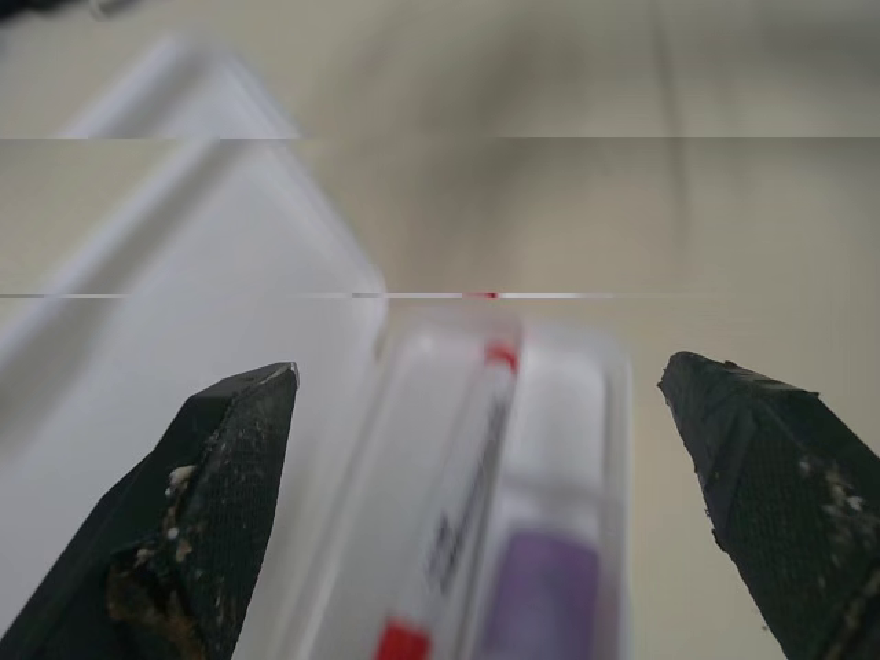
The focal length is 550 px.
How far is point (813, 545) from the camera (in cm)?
6.4
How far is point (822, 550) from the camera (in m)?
0.06
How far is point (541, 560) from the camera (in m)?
0.16
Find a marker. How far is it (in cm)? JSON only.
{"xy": [459, 491], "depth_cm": 17.9}
